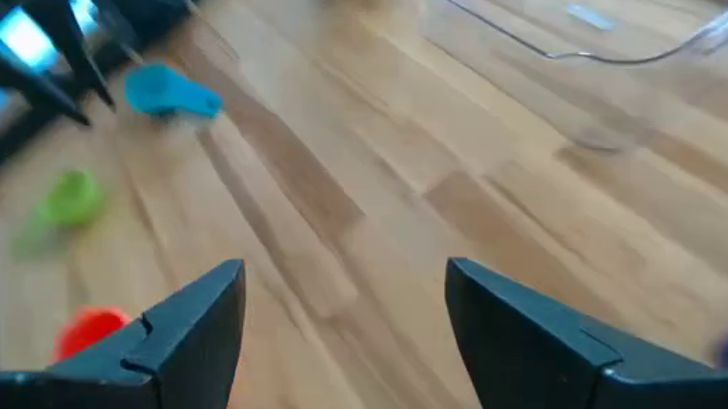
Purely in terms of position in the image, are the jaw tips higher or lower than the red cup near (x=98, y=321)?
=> Higher.
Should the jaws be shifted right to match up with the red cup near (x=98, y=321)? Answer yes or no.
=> No.
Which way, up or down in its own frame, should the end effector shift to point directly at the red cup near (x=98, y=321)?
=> down
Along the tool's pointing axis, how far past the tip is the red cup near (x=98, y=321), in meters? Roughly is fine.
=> 0.23
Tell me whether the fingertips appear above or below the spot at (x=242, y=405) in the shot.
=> Above.
